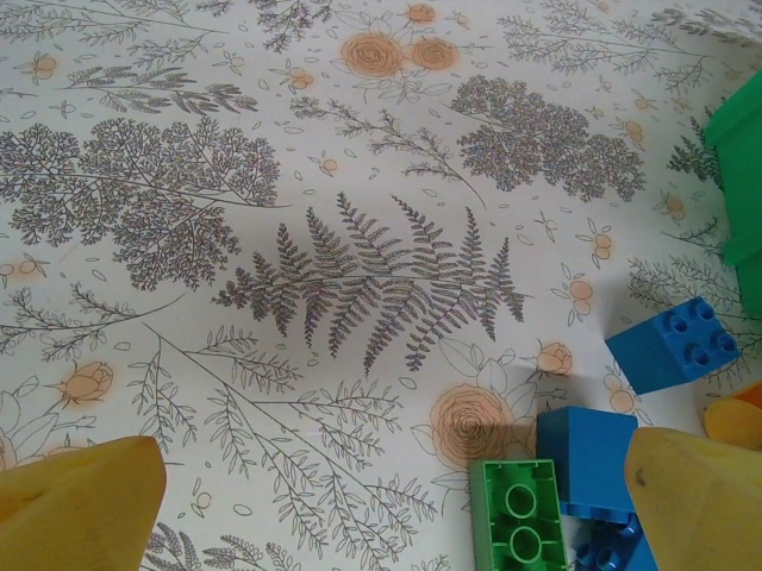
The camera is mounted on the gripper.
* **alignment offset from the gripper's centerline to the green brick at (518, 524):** Right 5.3 cm / down 9.8 cm
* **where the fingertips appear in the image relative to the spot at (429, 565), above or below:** Above
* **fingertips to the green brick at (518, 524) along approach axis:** 5.8 cm
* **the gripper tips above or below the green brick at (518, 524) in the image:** Above
